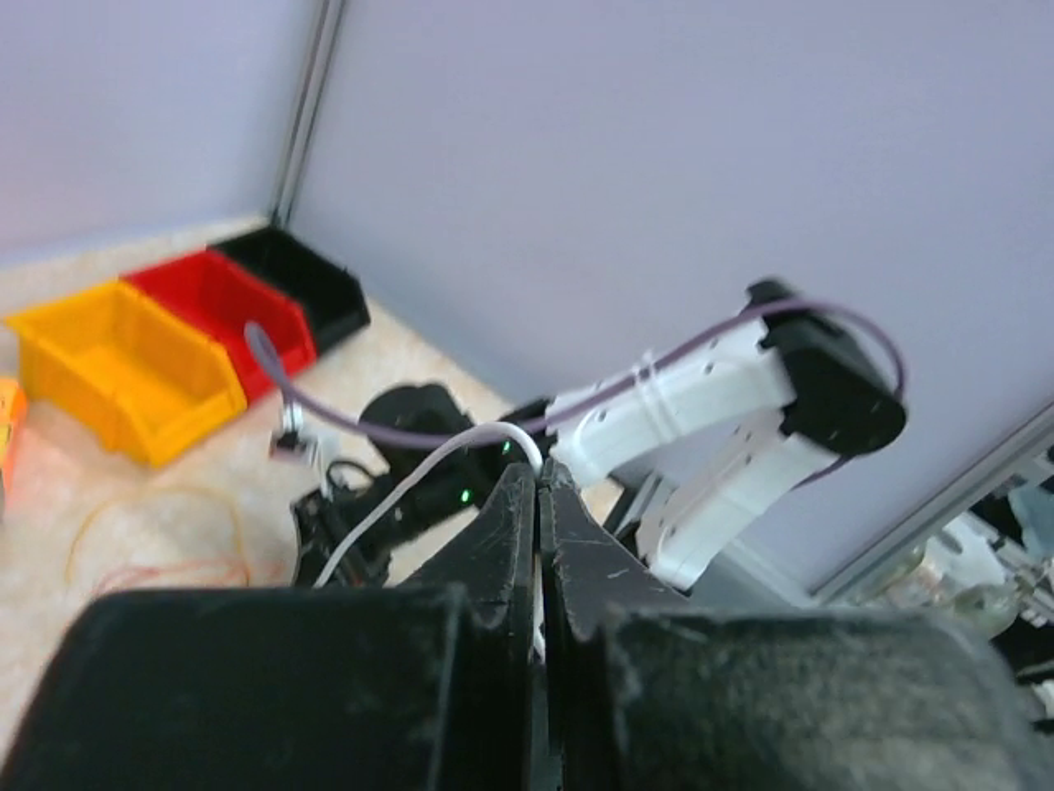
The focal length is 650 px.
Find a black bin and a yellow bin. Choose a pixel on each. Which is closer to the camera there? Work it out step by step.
Black bin: pixel (331, 300), depth ≈ 87.0 cm
Yellow bin: pixel (104, 353), depth ≈ 67.4 cm
Comparison: 67.4 < 87.0
Closer: yellow bin
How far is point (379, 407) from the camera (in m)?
0.495
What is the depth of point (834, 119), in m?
0.678
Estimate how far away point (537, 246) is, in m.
0.890
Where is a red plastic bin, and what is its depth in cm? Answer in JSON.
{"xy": [203, 287], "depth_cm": 76.8}
